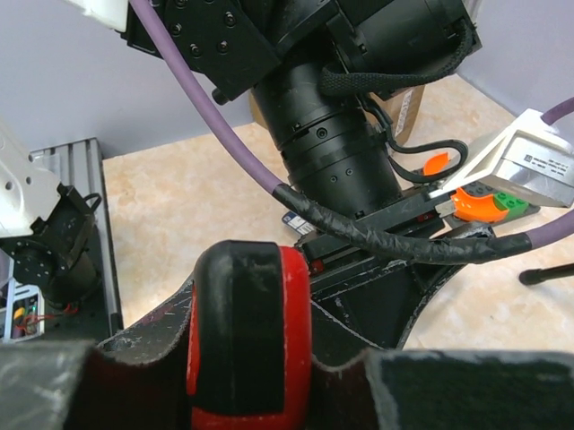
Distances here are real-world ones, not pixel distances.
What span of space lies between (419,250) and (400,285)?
1.94 inches

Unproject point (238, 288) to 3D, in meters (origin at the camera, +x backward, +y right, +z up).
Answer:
(-0.070, -0.009, -0.013)

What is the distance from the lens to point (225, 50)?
185 millimetres

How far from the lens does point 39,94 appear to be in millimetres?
575

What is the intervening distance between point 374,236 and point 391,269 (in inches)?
1.72

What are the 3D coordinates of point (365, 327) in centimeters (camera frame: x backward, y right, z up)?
(-20.0, 3.9, -5.7)

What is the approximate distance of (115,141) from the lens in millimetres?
686

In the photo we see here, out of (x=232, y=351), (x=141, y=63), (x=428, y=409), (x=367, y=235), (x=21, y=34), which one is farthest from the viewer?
(x=141, y=63)

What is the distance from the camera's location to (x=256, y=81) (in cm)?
19.7

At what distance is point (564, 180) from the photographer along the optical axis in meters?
0.197

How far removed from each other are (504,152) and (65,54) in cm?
60.0

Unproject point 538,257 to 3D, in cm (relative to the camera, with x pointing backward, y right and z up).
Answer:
(-51.0, 31.5, -5.4)

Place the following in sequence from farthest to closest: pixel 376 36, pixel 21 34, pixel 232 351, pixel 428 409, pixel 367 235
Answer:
1. pixel 21 34
2. pixel 376 36
3. pixel 367 235
4. pixel 232 351
5. pixel 428 409

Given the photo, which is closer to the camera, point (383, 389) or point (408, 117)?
point (383, 389)

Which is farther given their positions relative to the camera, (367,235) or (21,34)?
(21,34)

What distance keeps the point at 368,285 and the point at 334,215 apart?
59mm

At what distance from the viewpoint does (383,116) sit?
219 millimetres

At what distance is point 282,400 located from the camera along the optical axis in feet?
0.221

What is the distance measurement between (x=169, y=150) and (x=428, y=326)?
0.473 m

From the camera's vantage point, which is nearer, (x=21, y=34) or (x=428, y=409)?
(x=428, y=409)

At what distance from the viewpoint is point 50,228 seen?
347mm

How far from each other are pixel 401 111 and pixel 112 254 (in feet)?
1.449

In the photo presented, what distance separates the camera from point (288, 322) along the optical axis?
7.1 centimetres
